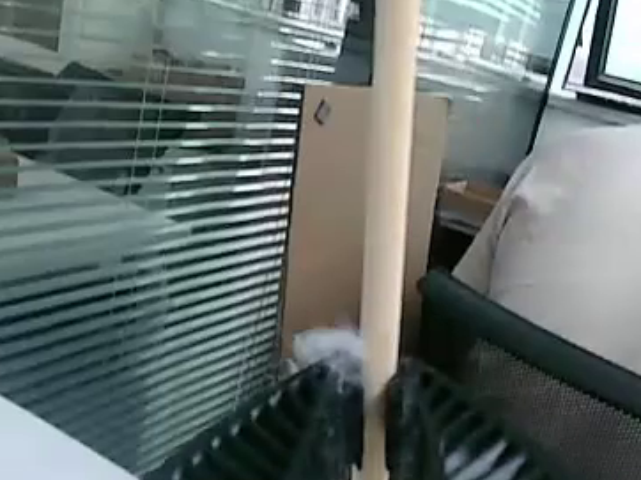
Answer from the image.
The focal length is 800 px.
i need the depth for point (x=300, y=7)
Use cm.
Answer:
124.2
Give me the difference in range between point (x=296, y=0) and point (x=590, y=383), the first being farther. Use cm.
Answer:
53.0
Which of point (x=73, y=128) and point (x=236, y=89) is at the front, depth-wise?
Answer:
point (x=73, y=128)
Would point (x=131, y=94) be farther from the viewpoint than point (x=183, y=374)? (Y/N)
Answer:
N.
